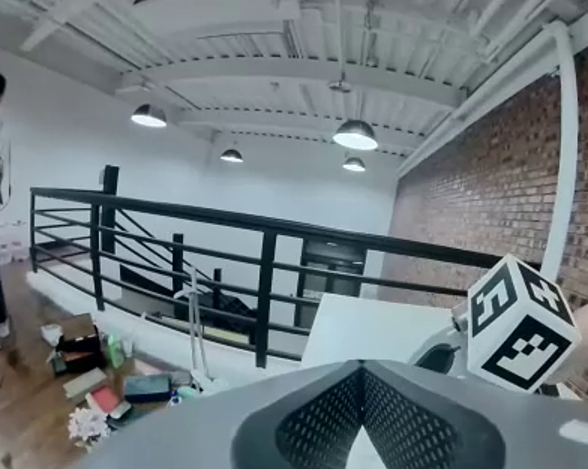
* **the spot at pixel (455, 286) z-depth:** 189 centimeters.
* **the spot at pixel (161, 351) z-depth:** 142 centimeters.
* **the spot at pixel (221, 116) z-depth:** 510 centimeters.
* **the spot at pixel (188, 385) z-depth:** 113 centimeters.
* **the spot at pixel (465, 98) z-depth:** 220 centimeters.
* **the spot at pixel (225, 93) z-depth:** 425 centimeters.
